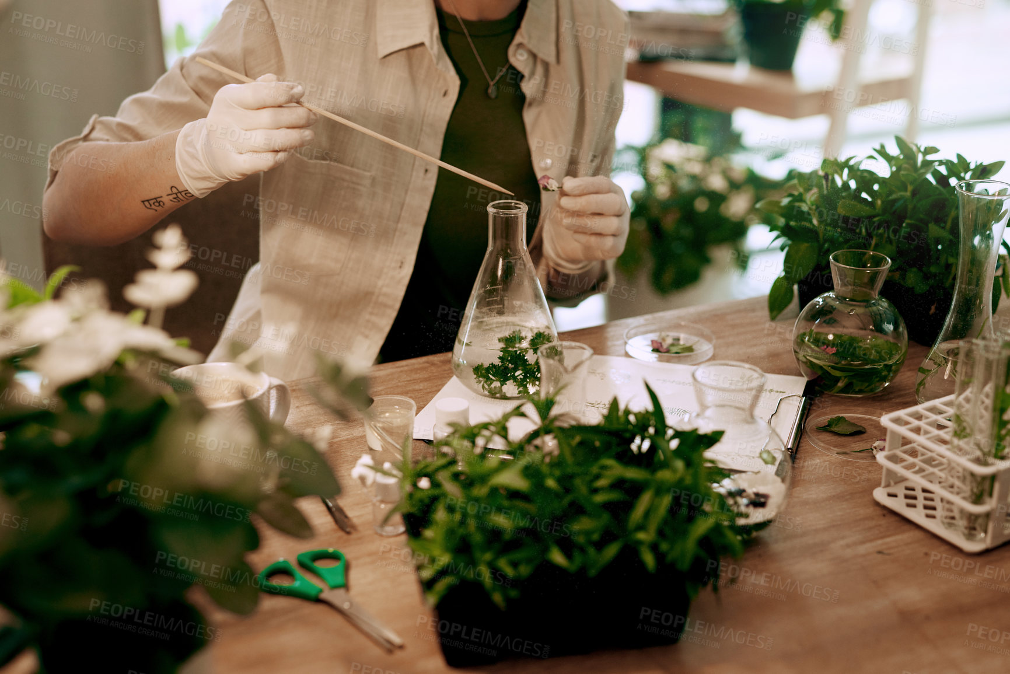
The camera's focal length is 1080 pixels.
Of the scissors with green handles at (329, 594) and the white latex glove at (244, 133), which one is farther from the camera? white latex glove
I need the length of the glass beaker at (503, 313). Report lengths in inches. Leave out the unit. 6.0
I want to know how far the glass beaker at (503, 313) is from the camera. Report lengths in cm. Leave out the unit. 86.2
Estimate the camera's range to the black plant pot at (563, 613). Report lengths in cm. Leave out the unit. 60.5
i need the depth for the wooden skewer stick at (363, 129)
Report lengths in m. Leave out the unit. 0.882
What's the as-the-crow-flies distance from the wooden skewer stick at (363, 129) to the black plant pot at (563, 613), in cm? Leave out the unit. 45.1
